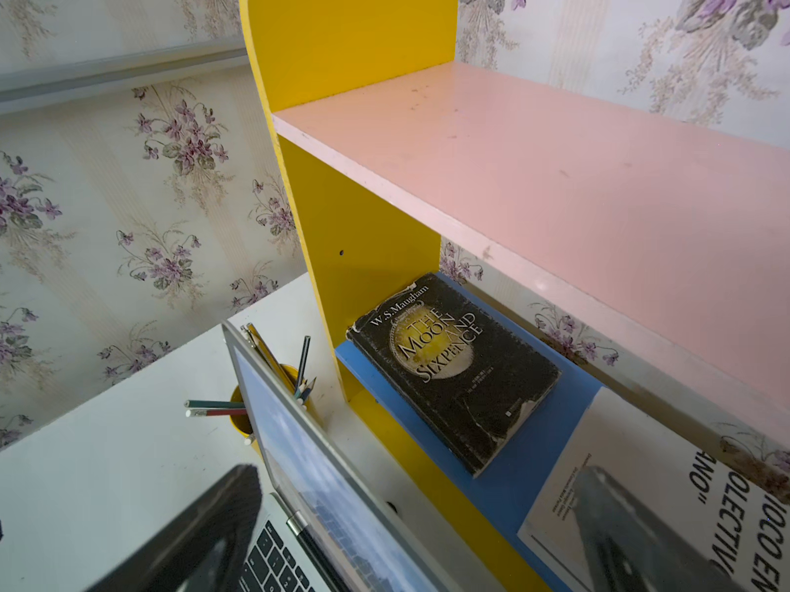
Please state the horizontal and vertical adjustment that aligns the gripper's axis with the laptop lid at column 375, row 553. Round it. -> 2 centimeters left; 8 centimeters down
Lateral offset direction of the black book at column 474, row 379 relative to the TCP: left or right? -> right
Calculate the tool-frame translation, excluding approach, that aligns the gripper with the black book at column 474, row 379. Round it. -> 7 centimeters right; 16 centimeters down
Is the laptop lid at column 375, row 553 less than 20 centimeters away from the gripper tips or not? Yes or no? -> yes
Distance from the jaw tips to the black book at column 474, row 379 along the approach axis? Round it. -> ~23 centimeters
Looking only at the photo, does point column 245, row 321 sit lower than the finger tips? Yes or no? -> no
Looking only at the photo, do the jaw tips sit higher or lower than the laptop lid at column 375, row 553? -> higher
